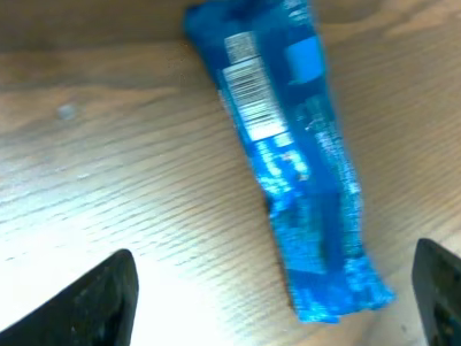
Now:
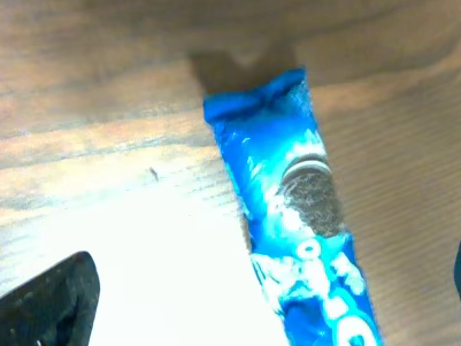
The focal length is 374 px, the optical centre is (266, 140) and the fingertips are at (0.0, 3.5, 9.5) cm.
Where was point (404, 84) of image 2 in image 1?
[338, 36]
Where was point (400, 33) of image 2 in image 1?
out of view
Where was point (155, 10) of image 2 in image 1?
out of view
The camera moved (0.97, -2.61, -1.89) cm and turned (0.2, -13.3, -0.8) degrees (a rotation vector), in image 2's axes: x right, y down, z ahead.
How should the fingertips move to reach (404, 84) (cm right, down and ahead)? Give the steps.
Match in image 1: (338, 36)
Lens distortion: small
Without the rotation = (338, 36) rotated by (-0.2, 13.3, 0.8) degrees = (436, 31)
Parallax in y = 31 - 84 = -53 px
Pixels from centre = 31 - 140 = -109 px
Depth = (focal length * move down - pixels from centre * move ahead) / parallax = (374 * (-2.61) - (-109) * (-1.89)) / (-53) = (-976.14 - 206.01) / (-53) = -1182.15 / (-53) = 22.3 cm
Right of the camera = (x - centre x) * depth / focal length = (404 - 266) * 22.3 / 374 = 8.2 cm
Down from the camera = (y - centre y) * depth / focal length = (84 - 140) * 22.3 / 374 = -3.3 cm
Offset = (right, down, depth) - fingertips = (8.2, -3.3, 22.3) - (0.0, 3.5, 9.5) = (8.2, -6.8, 12.8) cm
Between the fingers? no
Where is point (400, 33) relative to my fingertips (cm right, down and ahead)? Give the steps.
Match in image 1: out of view, so can't triangulate
Depth: about 22.1 cm
Right of the camera = (x - centre x) * depth / focal length = (400 - 266) * 22.1 / 374 = 7.9 cm
Down from the camera = (y - centre y) * depth / focal length = (33 - 140) * 22.1 / 374 = -6.3 cm
Offset = (right, down, depth) - fingertips = (7.9, -6.3, 22.1) - (0.0, 3.5, 9.5) = (7.9, -9.8, 12.6) cm
Between the fingers? no
